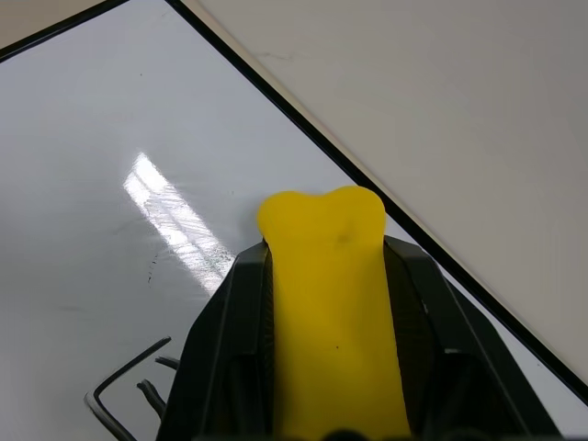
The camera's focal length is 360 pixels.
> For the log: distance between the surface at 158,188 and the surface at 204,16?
Estimated: 7.0 centimeters.
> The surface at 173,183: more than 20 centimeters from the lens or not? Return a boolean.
false
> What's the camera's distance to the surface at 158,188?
11.6 centimeters from the camera.
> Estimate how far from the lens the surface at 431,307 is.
Maybe 6.7 centimeters.
